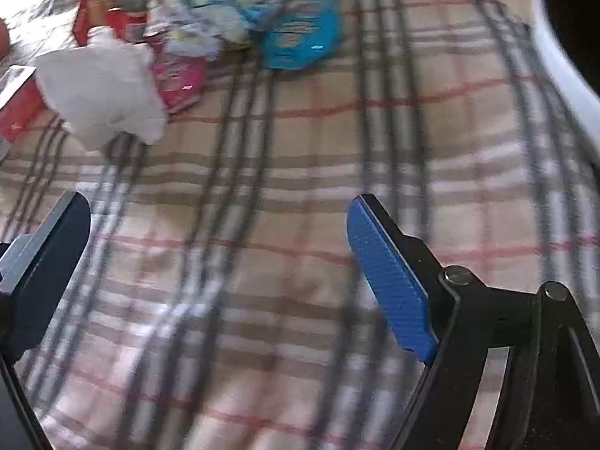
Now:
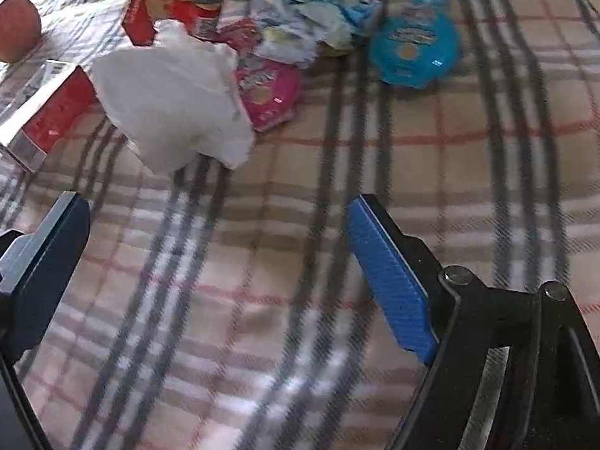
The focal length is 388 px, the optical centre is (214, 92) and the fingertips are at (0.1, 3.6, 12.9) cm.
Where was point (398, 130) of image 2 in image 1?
[280, 106]
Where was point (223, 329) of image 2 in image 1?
[134, 269]
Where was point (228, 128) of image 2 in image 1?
[144, 111]
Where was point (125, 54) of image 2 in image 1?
[61, 54]
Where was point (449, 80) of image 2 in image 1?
[328, 63]
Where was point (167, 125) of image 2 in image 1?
[95, 110]
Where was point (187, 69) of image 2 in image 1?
[111, 65]
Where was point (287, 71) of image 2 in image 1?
[196, 64]
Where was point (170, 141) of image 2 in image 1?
[97, 122]
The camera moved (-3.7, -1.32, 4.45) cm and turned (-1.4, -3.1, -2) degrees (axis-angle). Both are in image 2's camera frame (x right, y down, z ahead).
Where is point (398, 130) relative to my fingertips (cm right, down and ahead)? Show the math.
Match in image 1: (280, 106)
Lens distortion: too large to triangulate
Estimated depth ≈ 16.2 cm
Right of the camera ≈ 8.4 cm
Down from the camera ≈ 1.7 cm
From the fingertips = (right, down, depth) - fingertips = (8.4, 1.7, 16.2) - (0.1, 3.6, 12.9) = (8.3, -1.9, 3.3) cm
Would closing now pinch that exact spot? no
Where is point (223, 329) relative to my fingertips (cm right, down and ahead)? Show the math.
Match in image 1: (134, 269)
Lens distortion: too large to triangulate
Estimated depth ≈ 13.6 cm
Right of the camera ≈ 0.4 cm
Down from the camera ≈ 9.6 cm
From the fingertips = (right, down, depth) - fingertips = (0.4, 9.6, 13.6) - (0.1, 3.6, 12.9) = (0.3, 6.0, 0.7) cm
Would closing now pinch that exact spot? no
